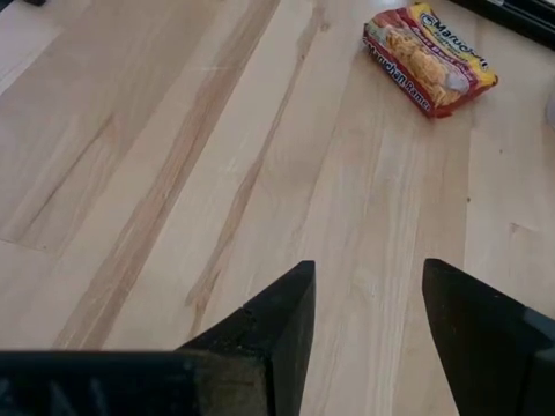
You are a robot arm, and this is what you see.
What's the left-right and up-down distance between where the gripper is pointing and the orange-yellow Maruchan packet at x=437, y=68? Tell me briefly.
Go 8.9 cm right and 5.7 cm up.
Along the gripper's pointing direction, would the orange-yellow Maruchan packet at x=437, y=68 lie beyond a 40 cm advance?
no
